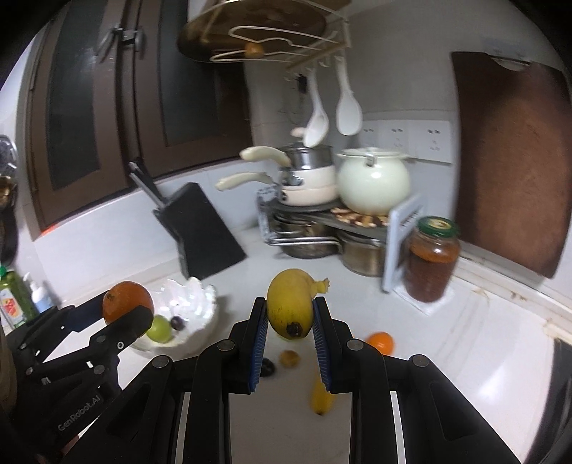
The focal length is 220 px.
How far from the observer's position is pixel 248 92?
57.2 cm

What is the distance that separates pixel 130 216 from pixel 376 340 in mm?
601

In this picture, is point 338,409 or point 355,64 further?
point 355,64

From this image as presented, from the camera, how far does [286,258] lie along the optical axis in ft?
1.887

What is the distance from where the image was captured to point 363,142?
50.3 centimetres

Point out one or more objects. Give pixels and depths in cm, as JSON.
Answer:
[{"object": "banana", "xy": [290, 307], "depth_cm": 10.6}]

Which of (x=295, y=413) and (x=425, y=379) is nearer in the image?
(x=425, y=379)

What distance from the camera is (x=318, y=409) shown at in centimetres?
20.3

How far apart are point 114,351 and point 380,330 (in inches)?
13.84

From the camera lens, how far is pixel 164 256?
21.57 inches

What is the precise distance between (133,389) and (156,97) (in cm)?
69.1

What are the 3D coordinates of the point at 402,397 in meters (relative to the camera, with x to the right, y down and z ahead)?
(0.042, 0.057, 0.059)

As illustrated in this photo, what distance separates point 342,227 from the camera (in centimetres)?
40.8

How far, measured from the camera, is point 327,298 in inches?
16.37

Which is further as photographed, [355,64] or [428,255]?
[355,64]

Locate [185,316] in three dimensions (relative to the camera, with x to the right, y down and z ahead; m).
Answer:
(-0.206, 0.142, 0.388)

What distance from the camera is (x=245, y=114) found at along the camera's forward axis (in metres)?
0.606

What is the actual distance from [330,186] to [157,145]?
491 millimetres
